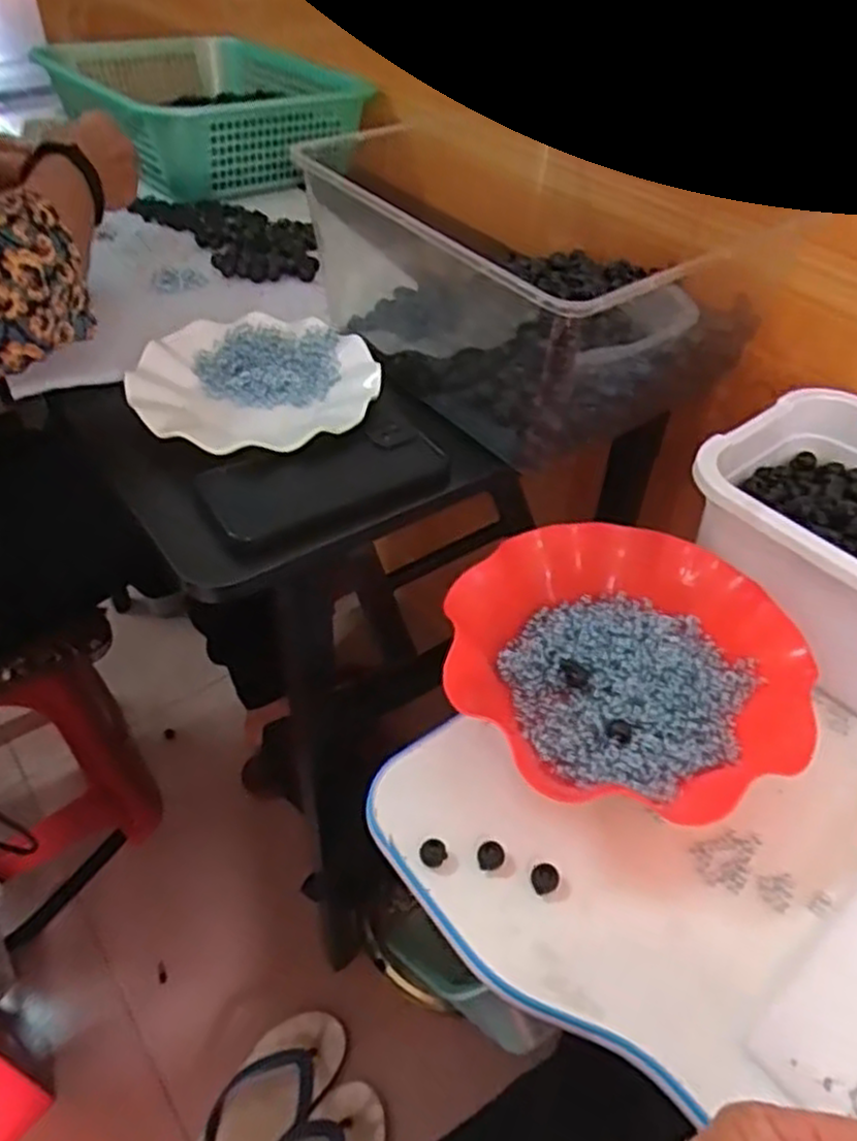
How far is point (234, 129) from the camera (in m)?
0.896
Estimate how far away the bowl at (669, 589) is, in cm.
50.9
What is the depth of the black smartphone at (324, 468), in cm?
53.0
